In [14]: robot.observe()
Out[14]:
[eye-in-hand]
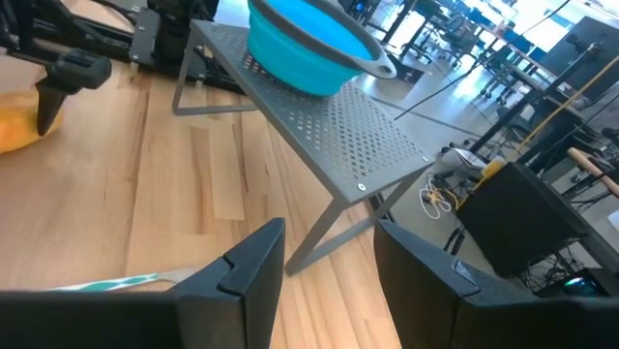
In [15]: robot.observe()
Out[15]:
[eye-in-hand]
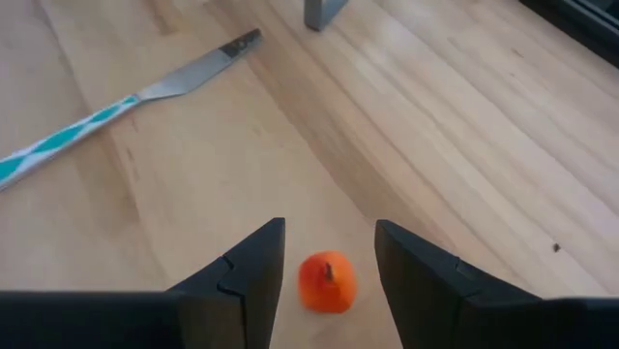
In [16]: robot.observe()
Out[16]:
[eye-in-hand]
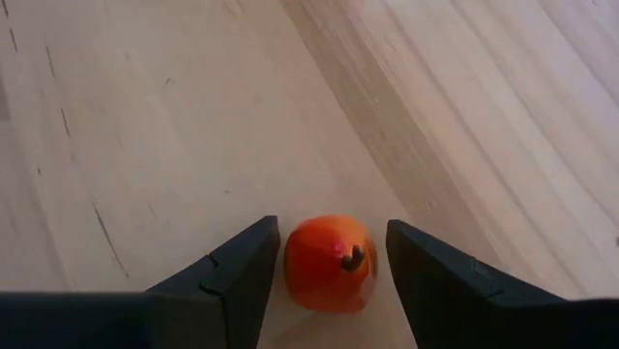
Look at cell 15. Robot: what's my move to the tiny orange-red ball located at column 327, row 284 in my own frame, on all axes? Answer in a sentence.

0.1 cm to the left, 4.0 cm down and 2.1 cm forward to get there.

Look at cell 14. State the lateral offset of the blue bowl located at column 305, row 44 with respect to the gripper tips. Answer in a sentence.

It's 1.3 cm to the left.

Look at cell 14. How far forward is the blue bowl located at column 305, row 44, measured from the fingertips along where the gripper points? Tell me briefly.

About 25.7 cm along the axis.

